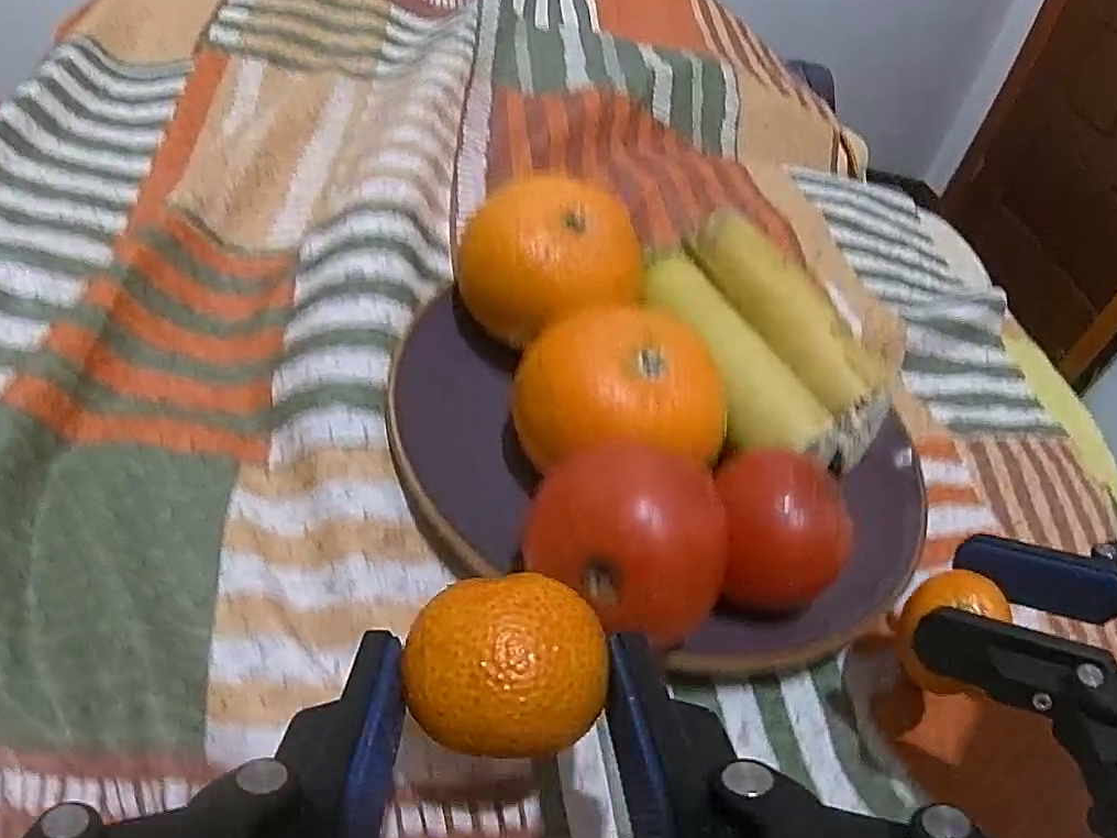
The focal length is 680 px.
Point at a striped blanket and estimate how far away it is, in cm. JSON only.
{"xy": [57, 506], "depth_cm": 16.9}
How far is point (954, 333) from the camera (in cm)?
31.6
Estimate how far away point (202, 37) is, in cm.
33.2
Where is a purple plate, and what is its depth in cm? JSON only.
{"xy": [466, 476], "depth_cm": 19.6}
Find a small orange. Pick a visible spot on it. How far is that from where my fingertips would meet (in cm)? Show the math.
Where the fingertips would meet: at (509, 655), depth ≈ 13.1 cm
Small orange: at (504, 660), depth ≈ 10.4 cm
Ahead = object depth − fingertip depth = 10.4 − 13.1 = -2.7 cm
Right of the fingertips ≈ -0.1 cm
Down from the fingertips ≈ -0.6 cm
Total distance = √(ahead² + right² + down²) = √((-2.7)² + (-0.1)² + (-0.6)²) = 2.8 cm
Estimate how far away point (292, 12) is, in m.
0.366
